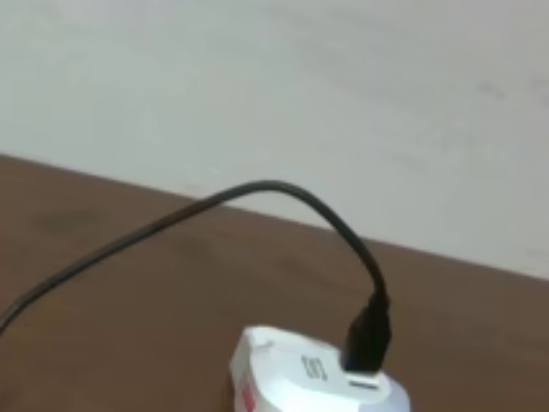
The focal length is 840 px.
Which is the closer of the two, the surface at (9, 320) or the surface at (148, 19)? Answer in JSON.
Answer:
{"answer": "surface at (9, 320)"}
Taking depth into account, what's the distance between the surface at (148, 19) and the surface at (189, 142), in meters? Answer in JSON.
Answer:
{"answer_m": 0.096}
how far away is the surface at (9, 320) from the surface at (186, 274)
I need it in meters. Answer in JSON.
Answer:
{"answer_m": 0.147}
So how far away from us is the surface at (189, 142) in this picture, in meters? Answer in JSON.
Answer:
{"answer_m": 0.626}
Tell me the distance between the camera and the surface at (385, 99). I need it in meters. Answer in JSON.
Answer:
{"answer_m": 0.636}
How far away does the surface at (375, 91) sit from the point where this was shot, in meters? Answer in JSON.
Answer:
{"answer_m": 0.632}
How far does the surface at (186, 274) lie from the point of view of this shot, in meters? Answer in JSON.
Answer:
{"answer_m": 0.529}
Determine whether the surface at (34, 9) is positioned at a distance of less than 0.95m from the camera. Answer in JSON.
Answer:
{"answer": true}
